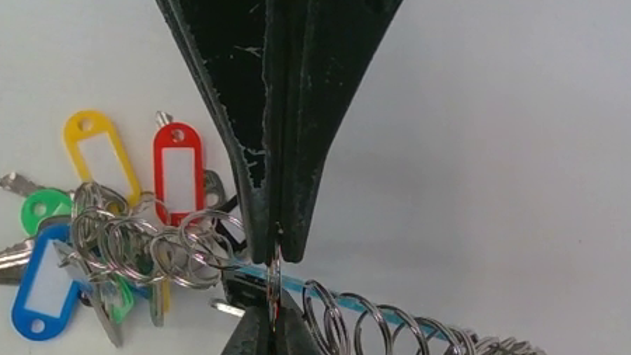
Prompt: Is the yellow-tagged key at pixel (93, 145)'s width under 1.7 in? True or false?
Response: true

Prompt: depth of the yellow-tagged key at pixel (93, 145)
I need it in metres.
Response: 0.267 m, roughly.

